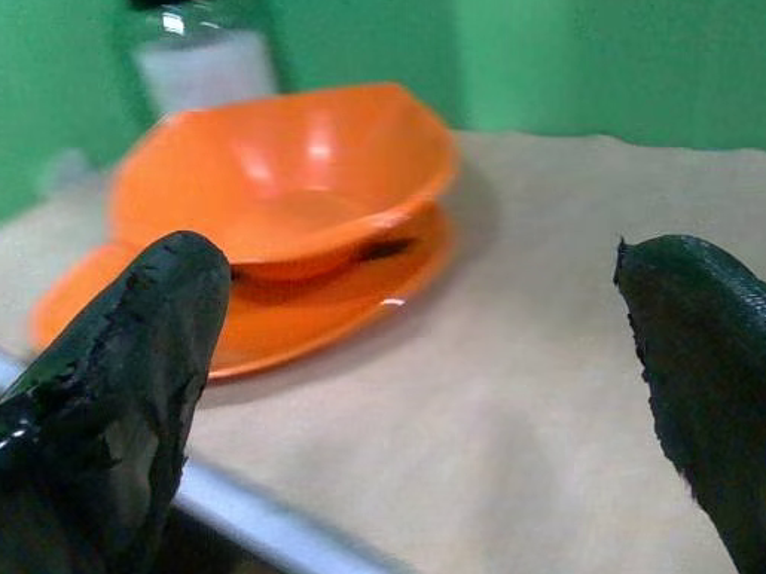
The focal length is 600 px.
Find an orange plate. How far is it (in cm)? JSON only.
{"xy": [289, 180], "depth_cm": 39.6}
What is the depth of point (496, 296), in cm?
29.3
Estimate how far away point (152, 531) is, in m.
0.070
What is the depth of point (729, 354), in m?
0.070
